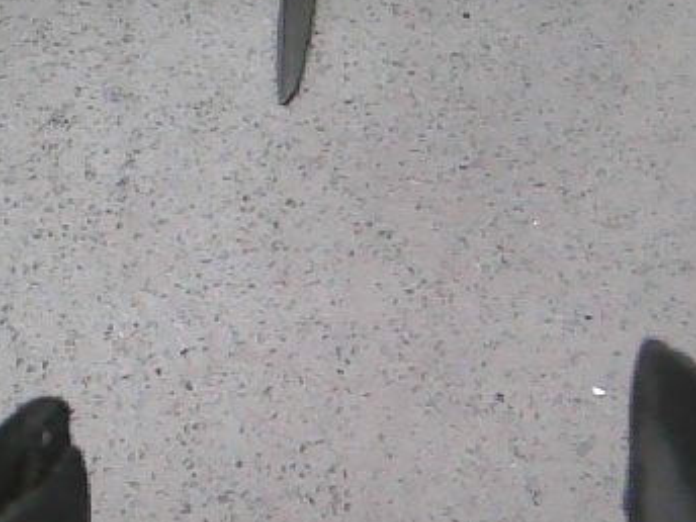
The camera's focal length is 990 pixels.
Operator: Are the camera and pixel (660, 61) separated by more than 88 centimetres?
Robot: No
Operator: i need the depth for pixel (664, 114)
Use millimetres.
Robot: 389
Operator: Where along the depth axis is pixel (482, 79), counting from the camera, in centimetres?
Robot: 39
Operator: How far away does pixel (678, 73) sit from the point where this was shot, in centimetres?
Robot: 40
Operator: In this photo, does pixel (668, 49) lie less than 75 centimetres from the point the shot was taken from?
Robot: Yes
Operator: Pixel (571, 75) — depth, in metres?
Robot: 0.39
